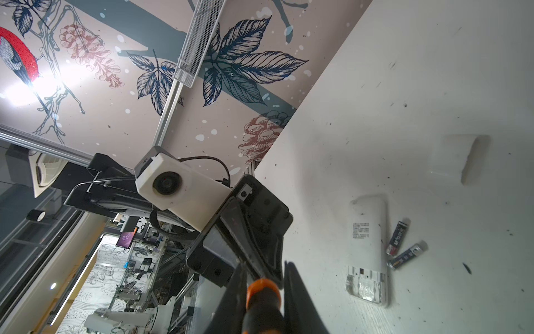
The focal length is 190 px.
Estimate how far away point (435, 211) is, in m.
0.218
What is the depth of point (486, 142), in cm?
20.4
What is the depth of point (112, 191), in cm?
30.8
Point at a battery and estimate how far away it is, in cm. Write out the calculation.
Location: (392, 249)
Edge pixels: (389, 255), (404, 223)
Size in pixels = sqrt((404 - 389)^2 + (255 - 223)^2) = 35 px
Actual size ≈ 4.2 cm
Depth = focal length * actual size / size in pixels = 190 * 4.2 / 35 = 22.8 cm
